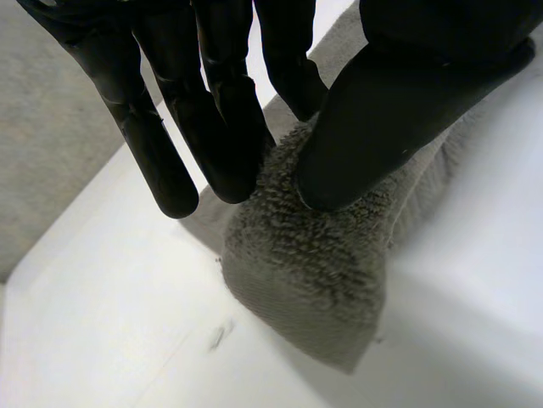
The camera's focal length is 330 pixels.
| range to the surface at 490,194 (centimetres) | 19.9 |
| range to the surface at 209,297 (centimetres) | 29.2 |
| range to the surface at 412,263 (centimetres) | 20.1 |
| range to the surface at 72,261 (centimetres) | 51.4 |
| range to the surface at 280,346 (centimetres) | 22.3 |
| range to the surface at 411,260 (centimetres) | 20.3 |
| the surface at 25,223 distance to camera (centimetres) | 64.3 |
